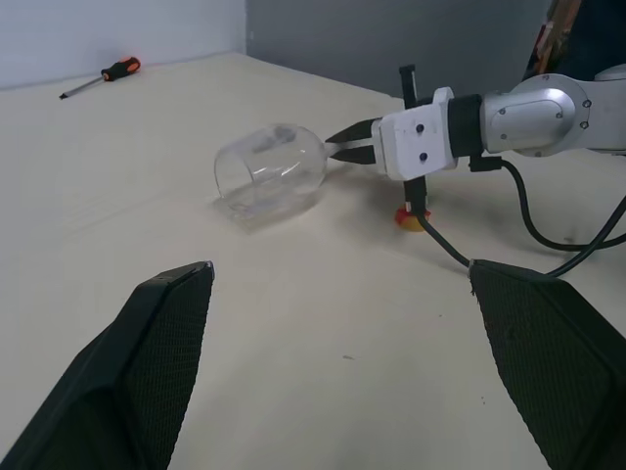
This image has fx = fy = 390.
depth to the point at column 153, row 370: 7 centimetres
distance between the point at column 204, row 236 and the point at column 538, row 363: 27 centimetres
depth to the point at column 445, row 277: 29 centimetres
the point at column 582, row 226 depth (from camera): 36 centimetres
closer: the point at column 204, row 236 or the point at column 549, row 407: the point at column 549, row 407
the point at column 445, row 277 → the point at column 582, row 226 length: 18 centimetres
the point at column 538, row 363 depth (from camera): 7 centimetres
